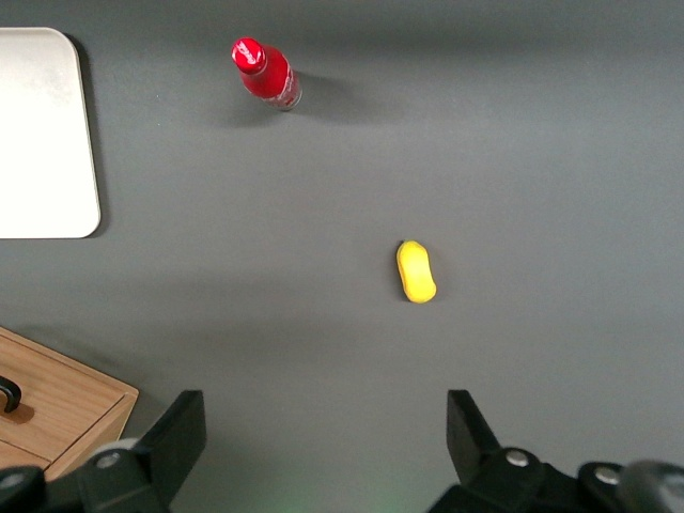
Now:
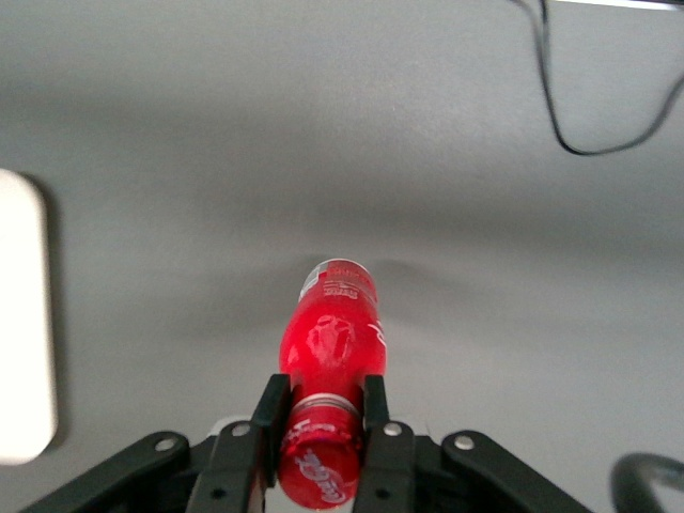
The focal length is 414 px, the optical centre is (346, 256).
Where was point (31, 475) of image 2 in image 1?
[88, 253]
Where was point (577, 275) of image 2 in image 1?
[442, 73]
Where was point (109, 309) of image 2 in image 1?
[128, 126]
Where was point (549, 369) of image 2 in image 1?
[431, 145]
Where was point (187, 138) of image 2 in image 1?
out of view
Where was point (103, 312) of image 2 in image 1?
[124, 129]
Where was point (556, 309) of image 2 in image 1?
[430, 100]
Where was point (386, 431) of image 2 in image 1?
on the gripper
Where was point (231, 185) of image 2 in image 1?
[201, 29]
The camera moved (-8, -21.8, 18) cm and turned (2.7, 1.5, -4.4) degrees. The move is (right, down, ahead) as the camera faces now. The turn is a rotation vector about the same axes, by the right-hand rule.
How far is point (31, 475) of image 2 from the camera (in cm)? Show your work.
Same point in image 1: (88, 253)
Lens distortion: small
Without the rotation = (88, 253) rotated by (-2.7, -1.5, 4.4) degrees = (73, 252)
Parallax in y = 252 - 475 = -223 px
Pixels from centre = 252 - 256 = -4 px
Depth = (focal length * move down - pixels from centre * move ahead) / parallax = (414 * (-21.8) - (-4) * 18) / (-223) = (-9025.2 - (-72)) / (-223) = -8953.2 / (-223) = 40.1 cm
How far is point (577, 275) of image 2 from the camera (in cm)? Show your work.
Same point in image 1: (442, 73)
Lens distortion: small
Without the rotation = (442, 73) rotated by (-2.7, -1.5, 4.4) degrees = (442, 104)
Parallax in y = 104 - 275 = -171 px
Pixels from centre = 104 - 256 = -152 px
Depth = (focal length * move down - pixels from centre * move ahead) / parallax = (414 * (-21.8) - (-152) * 18) / (-171) = (-9025.2 - (-2736)) / (-171) = -6289.2 / (-171) = 36.8 cm
